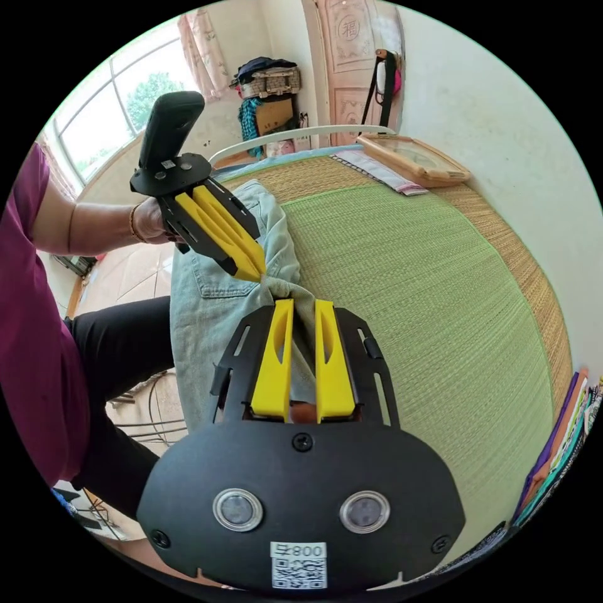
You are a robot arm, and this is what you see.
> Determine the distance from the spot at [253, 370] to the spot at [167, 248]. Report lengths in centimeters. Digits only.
185.3
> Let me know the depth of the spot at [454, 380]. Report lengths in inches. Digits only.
8.5
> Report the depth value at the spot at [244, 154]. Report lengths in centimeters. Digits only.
183.1
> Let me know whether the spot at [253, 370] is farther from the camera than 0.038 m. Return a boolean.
true
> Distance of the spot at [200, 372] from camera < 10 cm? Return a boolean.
false
